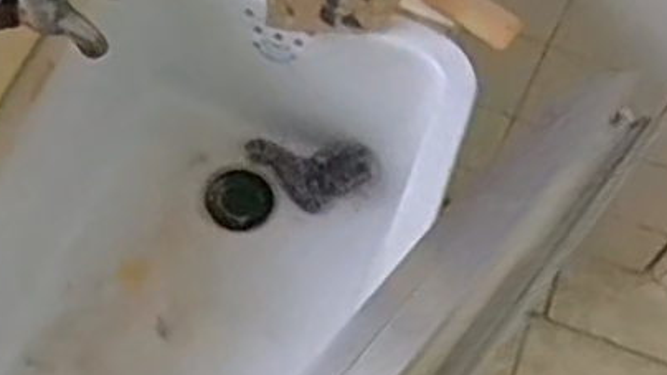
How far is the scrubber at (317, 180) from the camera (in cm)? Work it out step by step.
Edges: (245, 155), (374, 161)
Real size ~ 12.9 cm
Apparent size = sqrt((374 - 245)**2 + (161 - 155)**2) = 129 px
Focal length ~ 1020 px
Depth = focal length * real size / apparent size = 1020 * 12.9 / 129 = 102.0 cm
